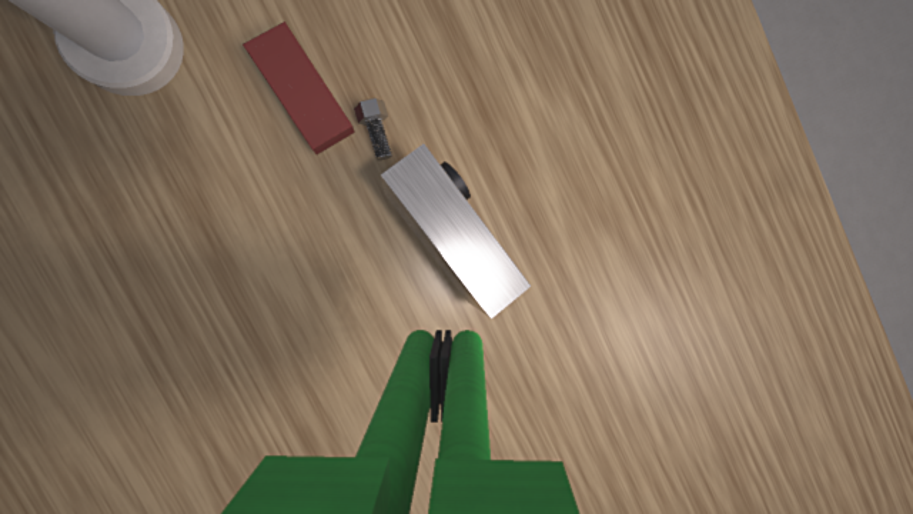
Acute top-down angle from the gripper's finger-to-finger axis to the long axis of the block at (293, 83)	57 degrees
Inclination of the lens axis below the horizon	81 degrees
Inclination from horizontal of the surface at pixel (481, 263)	0 degrees
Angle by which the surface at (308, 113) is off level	0 degrees
